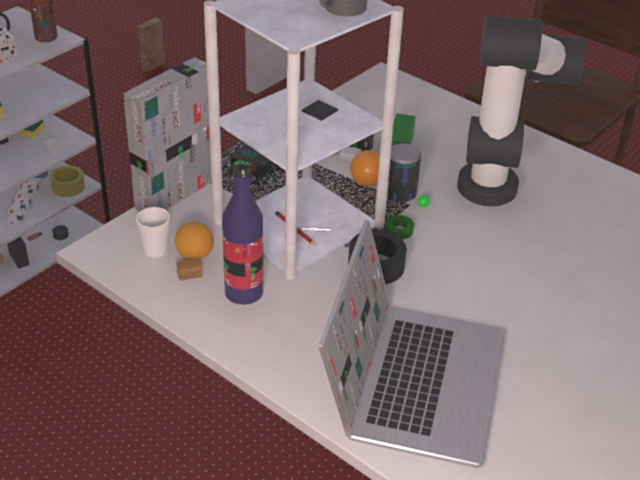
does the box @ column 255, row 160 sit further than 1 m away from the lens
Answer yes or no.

Yes.

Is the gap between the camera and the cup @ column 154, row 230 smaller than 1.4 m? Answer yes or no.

No.

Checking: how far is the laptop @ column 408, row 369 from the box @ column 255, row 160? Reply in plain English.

Approximately 0.69 m.

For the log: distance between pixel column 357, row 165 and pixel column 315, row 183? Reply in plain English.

Close to 0.11 m.

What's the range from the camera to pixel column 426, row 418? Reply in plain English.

It's 1.78 m away.

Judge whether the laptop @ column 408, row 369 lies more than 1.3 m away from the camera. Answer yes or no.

Yes.

